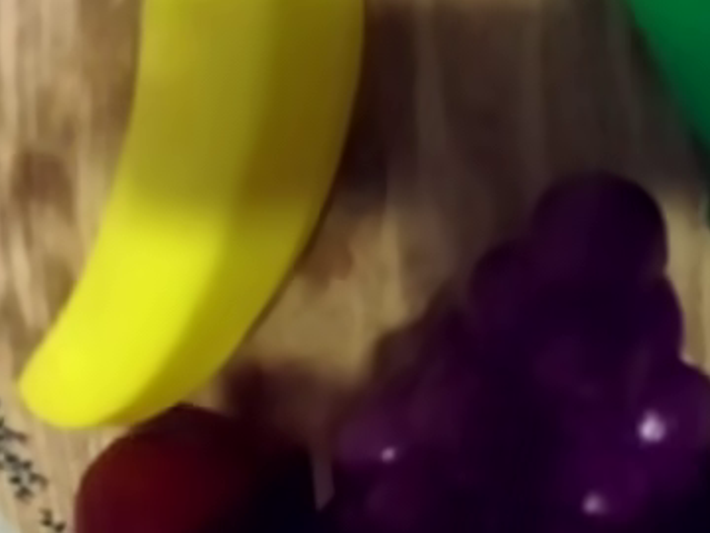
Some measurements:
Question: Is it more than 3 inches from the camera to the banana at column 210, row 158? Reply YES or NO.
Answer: YES

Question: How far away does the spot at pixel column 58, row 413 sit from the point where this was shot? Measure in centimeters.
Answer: ~16.6 centimeters

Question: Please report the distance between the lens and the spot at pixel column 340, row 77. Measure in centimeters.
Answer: ~13.2 centimeters

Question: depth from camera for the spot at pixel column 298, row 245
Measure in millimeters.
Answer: ~148 millimeters

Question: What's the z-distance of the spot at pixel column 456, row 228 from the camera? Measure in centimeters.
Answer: ~15.1 centimeters

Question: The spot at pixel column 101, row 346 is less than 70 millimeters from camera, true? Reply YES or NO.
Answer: NO

